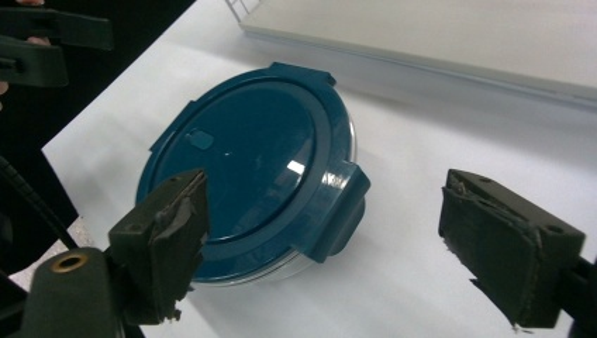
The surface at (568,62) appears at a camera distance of 0.19 m.
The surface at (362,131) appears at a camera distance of 0.25 m.
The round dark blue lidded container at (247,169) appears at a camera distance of 0.17 m.
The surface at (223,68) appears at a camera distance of 0.37 m.
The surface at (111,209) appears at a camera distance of 0.32 m.
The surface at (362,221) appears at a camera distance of 0.21 m.
